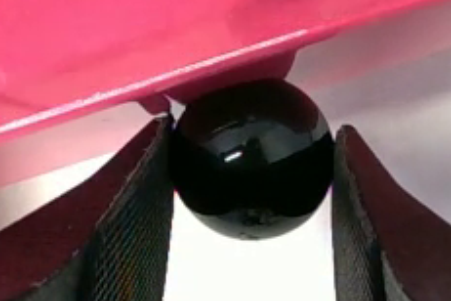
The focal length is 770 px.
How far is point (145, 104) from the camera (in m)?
0.140
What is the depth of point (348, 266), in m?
0.105
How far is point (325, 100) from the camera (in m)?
0.236
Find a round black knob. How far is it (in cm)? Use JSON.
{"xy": [254, 143], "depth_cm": 13.1}
